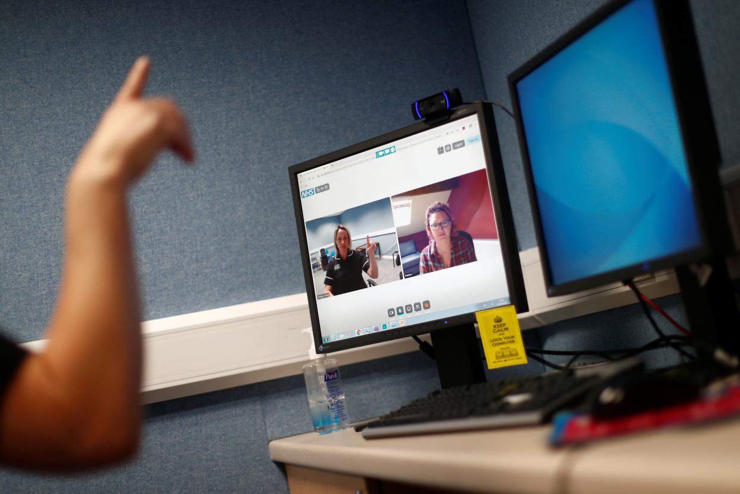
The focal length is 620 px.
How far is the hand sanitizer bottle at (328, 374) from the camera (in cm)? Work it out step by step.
Edges: (310, 327), (331, 432)
Physical size ≈ 24.2 cm
Size in pixels = √((331 - 310)² + (432 - 327)²) = 107 px
Distance = focal length × physical size / size in pixels = 620 × 24.2 / 107 = 140.2 cm
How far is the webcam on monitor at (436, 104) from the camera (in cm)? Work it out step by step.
Edges: (411, 114), (461, 96)
Physical size ≈ 10.5 cm
Size in pixels = √((461 - 411)² + (114 - 96)²) = 53 px
Distance = focal length × physical size / size in pixels = 620 × 10.5 / 53 = 122.8 cm
